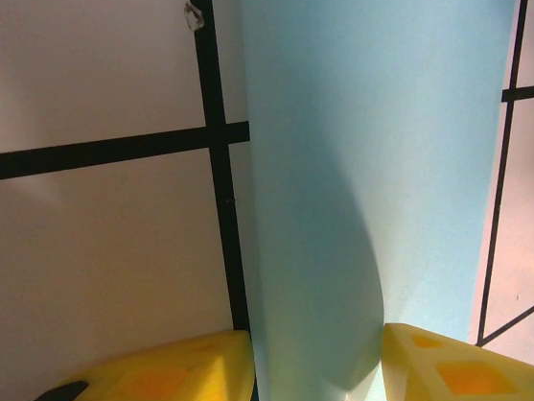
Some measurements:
which direction should the robot hand go, and how much, to face the paper at pixel (374, 143) straight on
Tell me briefly. Answer: Approximately 1.6 cm to the right and 4.4 cm up.
What forward distance along the gripper's axis separates the fingertips from the paper at pixel (374, 143)? Tell me briefly. Answer: 2.2 cm along the approach axis.
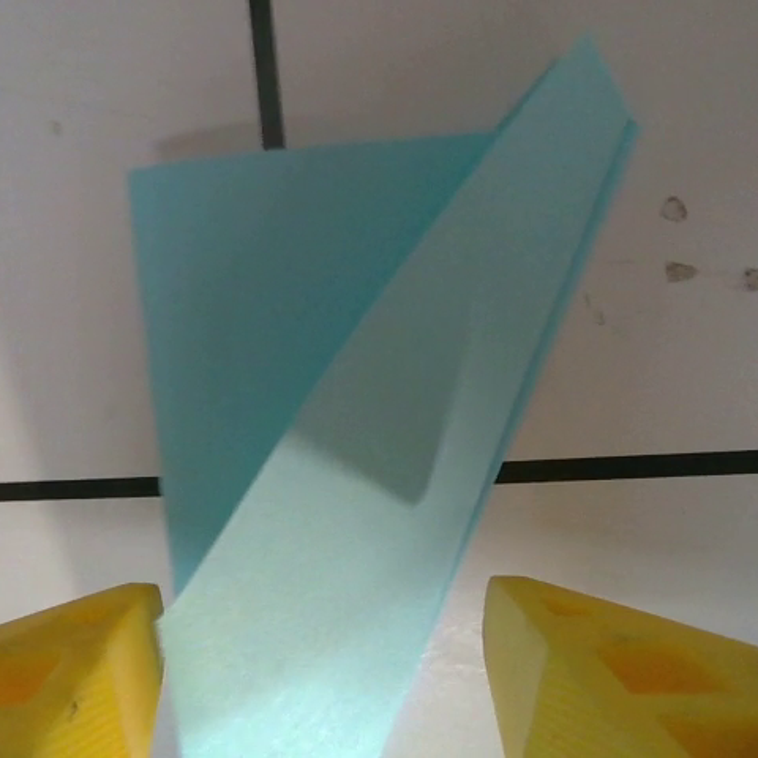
which direction should the robot hand go, and how much, to face the paper plane at pixel (387, 442) straight on
Tell me briefly. Answer: Approximately 1.2 cm to the right and 1.6 cm up.
What forward distance along the gripper's axis separates the fingertips from the paper plane at pixel (387, 442)? Tell me briefly. Answer: 2.3 cm along the approach axis.
